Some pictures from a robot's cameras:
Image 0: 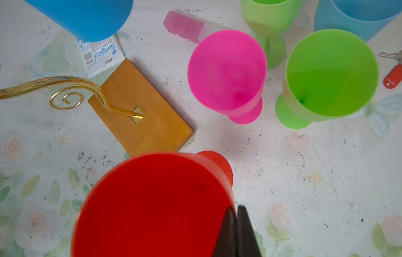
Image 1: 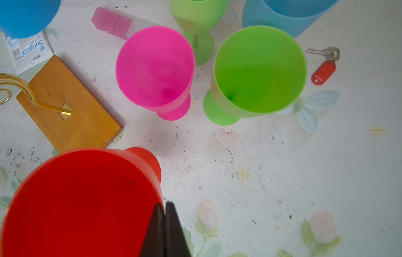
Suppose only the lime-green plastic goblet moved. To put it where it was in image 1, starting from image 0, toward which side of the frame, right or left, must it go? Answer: Left
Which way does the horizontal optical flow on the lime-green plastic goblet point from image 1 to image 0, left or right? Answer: Right
